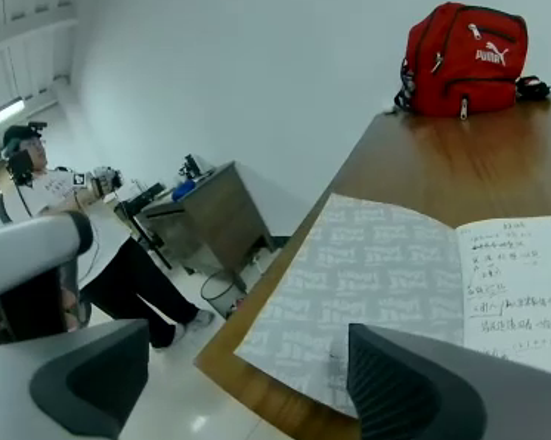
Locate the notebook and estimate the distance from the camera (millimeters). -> (449,293), 166 millimeters
